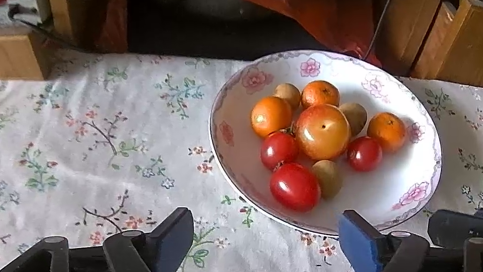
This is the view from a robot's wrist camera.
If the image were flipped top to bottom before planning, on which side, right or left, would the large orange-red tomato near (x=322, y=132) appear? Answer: right
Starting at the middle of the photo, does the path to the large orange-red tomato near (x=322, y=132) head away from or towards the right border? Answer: towards
